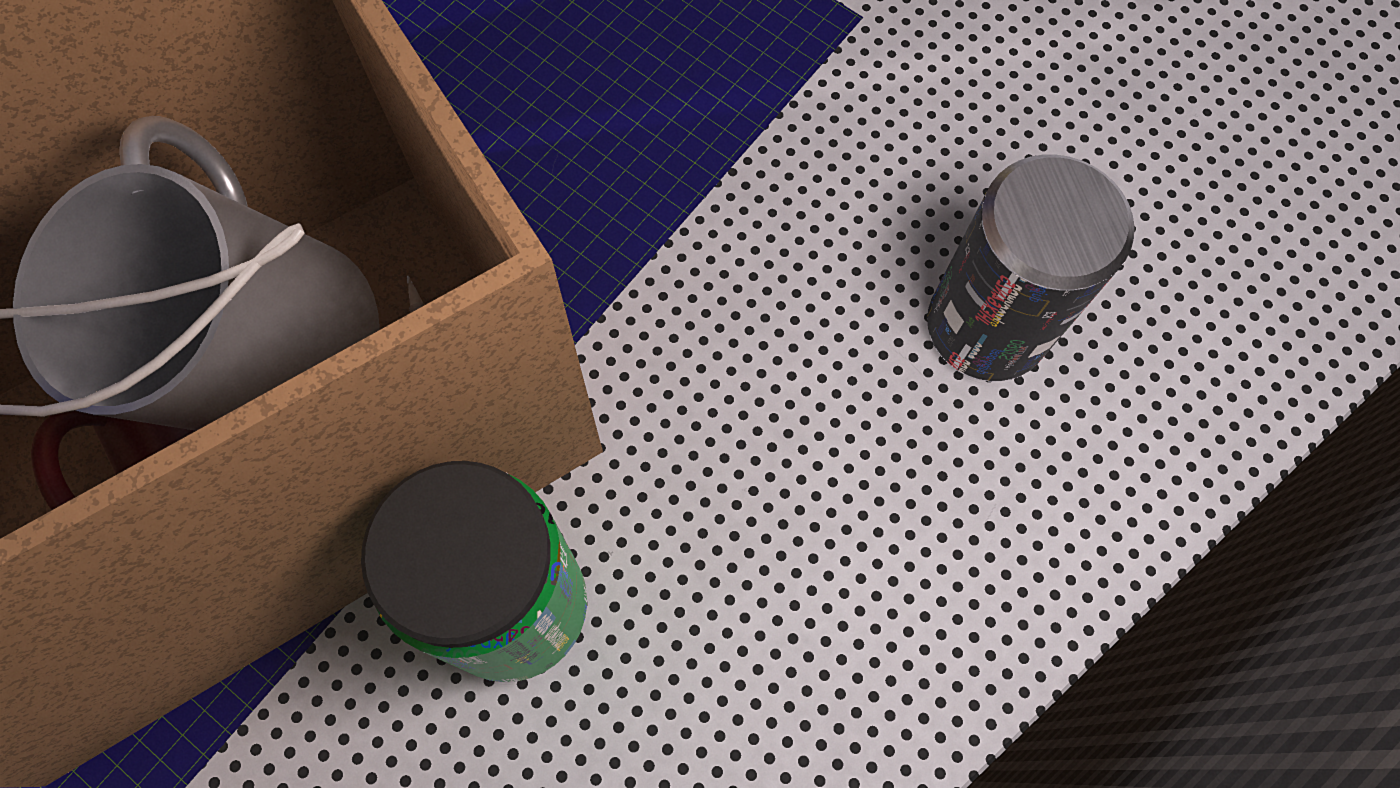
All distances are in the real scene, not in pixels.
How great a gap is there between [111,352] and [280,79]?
14.5 centimetres

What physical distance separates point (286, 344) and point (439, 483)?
0.077 m

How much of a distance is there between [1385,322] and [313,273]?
1.791 feet

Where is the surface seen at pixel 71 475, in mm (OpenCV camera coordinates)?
(-317, 41, 542)

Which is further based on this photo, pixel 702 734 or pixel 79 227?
pixel 702 734

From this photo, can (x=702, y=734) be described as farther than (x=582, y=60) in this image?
No

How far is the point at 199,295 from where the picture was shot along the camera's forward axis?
47.2cm

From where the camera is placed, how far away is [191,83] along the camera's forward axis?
45.7cm

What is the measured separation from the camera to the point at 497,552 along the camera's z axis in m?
0.394

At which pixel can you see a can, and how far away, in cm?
(1029, 265), 45.5 cm

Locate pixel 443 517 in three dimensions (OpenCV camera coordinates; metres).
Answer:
(-0.095, 0.046, 0.398)

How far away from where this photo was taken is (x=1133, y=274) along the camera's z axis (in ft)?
1.933

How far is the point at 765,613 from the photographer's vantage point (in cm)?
52.6

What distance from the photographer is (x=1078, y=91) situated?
0.628 metres

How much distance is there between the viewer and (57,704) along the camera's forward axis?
16.63 inches

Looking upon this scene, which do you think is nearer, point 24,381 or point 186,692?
point 186,692

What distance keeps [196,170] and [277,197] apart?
0.170 ft

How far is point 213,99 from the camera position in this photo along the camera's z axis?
1.547ft
